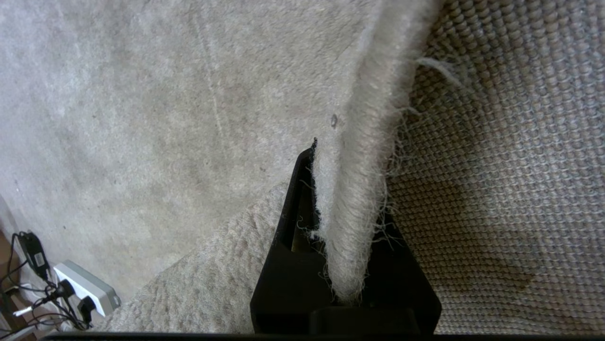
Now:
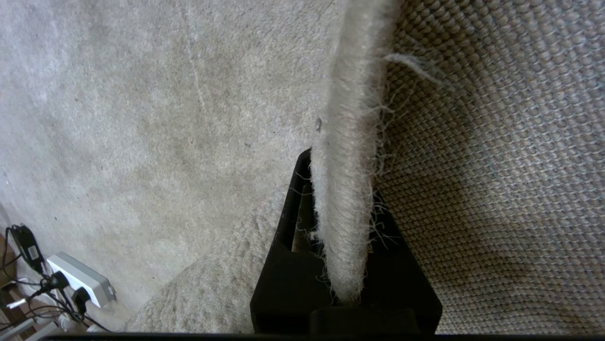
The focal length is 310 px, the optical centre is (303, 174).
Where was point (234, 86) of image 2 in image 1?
[252, 114]
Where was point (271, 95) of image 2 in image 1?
[288, 124]
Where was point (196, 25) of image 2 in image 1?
[217, 56]
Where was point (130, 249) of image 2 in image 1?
[138, 261]
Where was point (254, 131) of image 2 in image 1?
[270, 157]
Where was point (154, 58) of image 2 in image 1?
[174, 83]
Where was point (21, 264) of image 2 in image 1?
[26, 269]
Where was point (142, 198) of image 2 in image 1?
[155, 213]
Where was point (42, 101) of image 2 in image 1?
[60, 116]
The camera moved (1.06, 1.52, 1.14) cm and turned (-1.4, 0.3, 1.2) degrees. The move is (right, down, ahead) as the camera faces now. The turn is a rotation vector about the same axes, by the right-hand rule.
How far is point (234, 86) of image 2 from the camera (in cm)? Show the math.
Same point in image 1: (252, 114)
Lens distortion: small
Without the rotation = (252, 114) rotated by (1.4, -0.3, -1.2) degrees = (249, 107)
Shift in y = 107 - 86 = 21 px
Pixels from centre = 107 - 174 = -67 px
Depth = (focal length * move down - pixels from centre * move ahead) / shift = (310 * 1.52 - (-67) * 1.14) / 21 = (471.2 - (-76.38)) / 21 = 547.58 / 21 = 26.1 cm
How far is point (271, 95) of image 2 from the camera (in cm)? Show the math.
Same point in image 1: (288, 124)
Lens distortion: small
Without the rotation = (288, 124) rotated by (1.4, -0.3, -1.2) degrees = (285, 117)
Shift in y = 117 - 95 = 22 px
Pixels from centre = 117 - 174 = -57 px
Depth = (focal length * move down - pixels from centre * move ahead) / shift = (310 * 1.52 - (-57) * 1.14) / 22 = (471.2 - (-64.98)) / 22 = 536.18 / 22 = 24.4 cm
